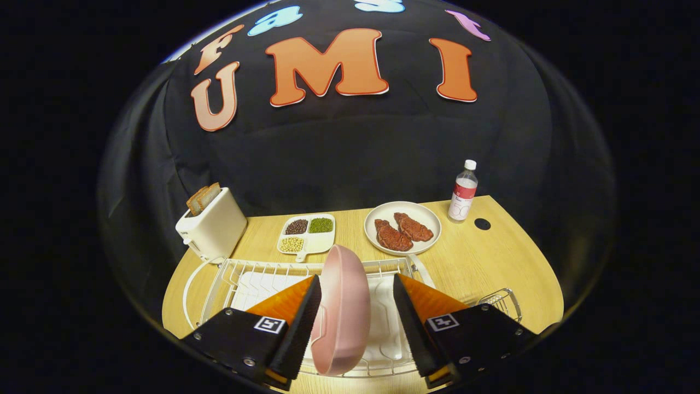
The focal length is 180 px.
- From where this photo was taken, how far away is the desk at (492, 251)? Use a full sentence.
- The depth of the desk at (492, 251) is 33.6 cm.
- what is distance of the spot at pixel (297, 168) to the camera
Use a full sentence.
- From the lens, the spot at pixel (297, 168) is about 58.2 cm away.
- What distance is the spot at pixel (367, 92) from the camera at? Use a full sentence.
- The spot at pixel (367, 92) is at a depth of 42.0 cm.
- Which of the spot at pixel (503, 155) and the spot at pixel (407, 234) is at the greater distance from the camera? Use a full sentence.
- Comparing how far the spot at pixel (503, 155) and the spot at pixel (407, 234) are from the camera, the farther is the spot at pixel (503, 155).
